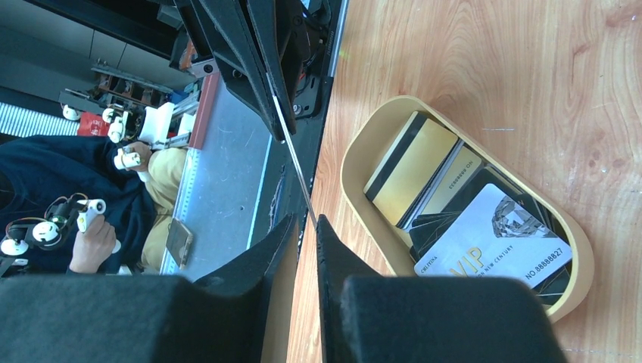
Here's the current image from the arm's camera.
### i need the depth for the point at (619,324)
16.6 cm.

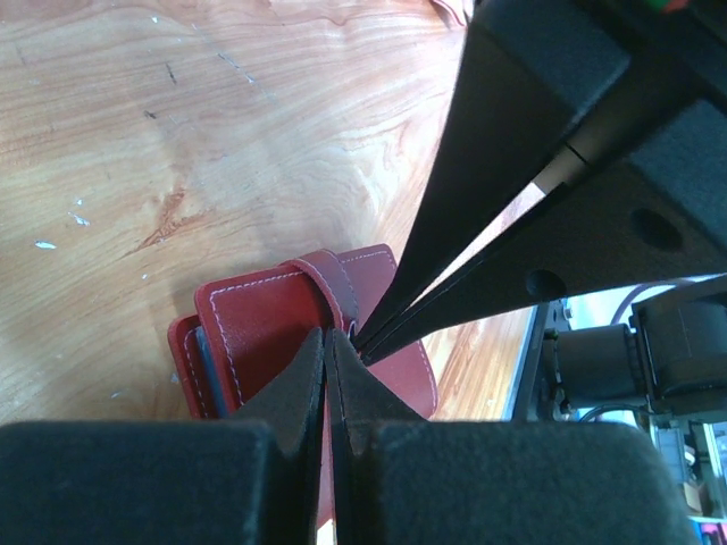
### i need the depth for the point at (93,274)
11.4 cm.

